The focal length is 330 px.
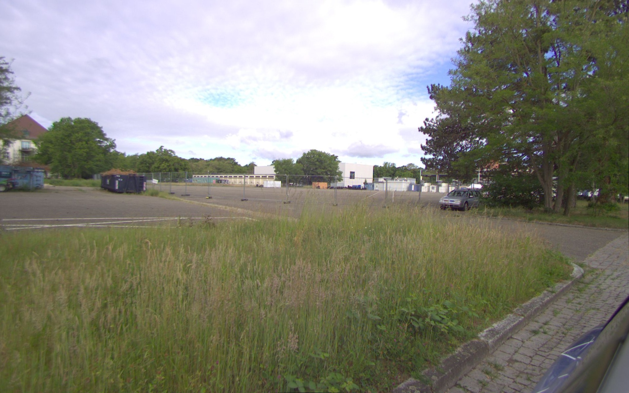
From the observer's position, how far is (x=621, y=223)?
47.9ft

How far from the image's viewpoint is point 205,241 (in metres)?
5.19

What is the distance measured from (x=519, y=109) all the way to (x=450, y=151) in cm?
1250

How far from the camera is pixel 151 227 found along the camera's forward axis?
6685mm

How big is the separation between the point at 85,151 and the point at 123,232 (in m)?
72.8

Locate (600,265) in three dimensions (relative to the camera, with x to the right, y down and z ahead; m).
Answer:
(6.35, 1.54, 7.11)

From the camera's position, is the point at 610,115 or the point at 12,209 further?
the point at 610,115

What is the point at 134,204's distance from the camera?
52.5 ft

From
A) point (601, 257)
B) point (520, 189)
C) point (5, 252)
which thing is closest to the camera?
point (5, 252)

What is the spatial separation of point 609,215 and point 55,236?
23.0 metres

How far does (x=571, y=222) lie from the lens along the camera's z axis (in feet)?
49.6

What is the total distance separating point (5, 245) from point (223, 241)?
278 centimetres

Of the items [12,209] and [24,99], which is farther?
[24,99]

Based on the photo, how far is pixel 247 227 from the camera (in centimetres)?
654

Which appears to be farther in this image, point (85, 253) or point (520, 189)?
point (520, 189)

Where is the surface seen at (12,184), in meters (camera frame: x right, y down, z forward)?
(-19.91, -0.53, 21.76)

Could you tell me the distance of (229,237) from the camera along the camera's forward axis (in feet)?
18.6

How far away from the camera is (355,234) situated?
18.6ft

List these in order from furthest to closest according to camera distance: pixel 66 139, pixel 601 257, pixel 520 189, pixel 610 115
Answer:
pixel 66 139, pixel 520 189, pixel 610 115, pixel 601 257

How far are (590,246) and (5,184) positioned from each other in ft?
101

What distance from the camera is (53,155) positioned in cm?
7159

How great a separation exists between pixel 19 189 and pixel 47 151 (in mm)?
48540

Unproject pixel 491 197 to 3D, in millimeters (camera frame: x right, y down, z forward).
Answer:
(11073, 267, 19904)
